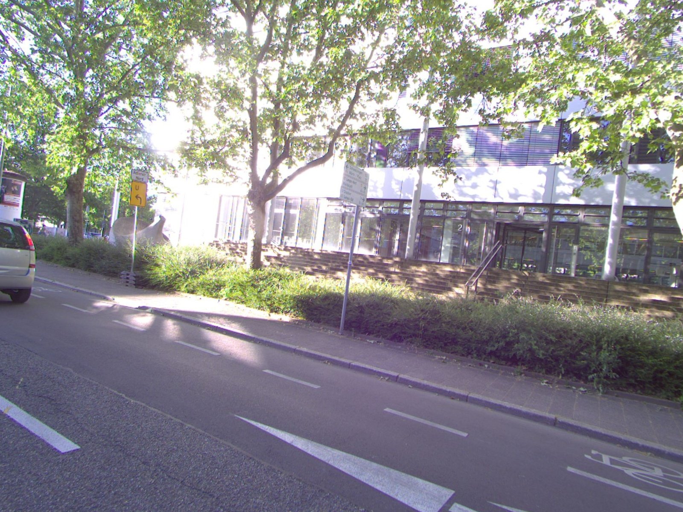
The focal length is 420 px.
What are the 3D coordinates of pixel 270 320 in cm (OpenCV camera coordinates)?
(-169, 150, 1007)

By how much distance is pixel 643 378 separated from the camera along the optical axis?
6.56 meters

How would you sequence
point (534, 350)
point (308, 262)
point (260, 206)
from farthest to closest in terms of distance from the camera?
point (308, 262), point (260, 206), point (534, 350)

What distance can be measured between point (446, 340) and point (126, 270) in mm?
10669

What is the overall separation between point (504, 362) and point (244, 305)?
659cm

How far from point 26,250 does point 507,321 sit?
9.27 m

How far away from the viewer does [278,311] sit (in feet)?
34.8

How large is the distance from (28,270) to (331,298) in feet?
20.2

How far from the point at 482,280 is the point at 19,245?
44.9 feet

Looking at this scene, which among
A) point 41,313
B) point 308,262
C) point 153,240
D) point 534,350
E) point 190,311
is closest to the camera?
point 534,350

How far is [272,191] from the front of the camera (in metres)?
12.0

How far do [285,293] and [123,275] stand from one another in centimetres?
669

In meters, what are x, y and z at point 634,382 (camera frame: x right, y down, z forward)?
(4.64, 1.92, 6.59)

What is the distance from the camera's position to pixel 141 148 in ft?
64.4

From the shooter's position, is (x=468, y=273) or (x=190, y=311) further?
(x=468, y=273)

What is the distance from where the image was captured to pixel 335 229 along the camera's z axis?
2658 cm

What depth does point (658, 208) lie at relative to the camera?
56.5 feet

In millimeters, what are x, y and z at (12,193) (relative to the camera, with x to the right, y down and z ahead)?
(-19001, -3432, 24520)

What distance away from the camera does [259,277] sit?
37.8ft

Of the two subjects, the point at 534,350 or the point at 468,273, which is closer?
the point at 534,350

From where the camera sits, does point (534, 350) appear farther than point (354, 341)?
No

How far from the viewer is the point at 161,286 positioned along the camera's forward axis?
41.8 ft

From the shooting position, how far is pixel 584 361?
704 centimetres
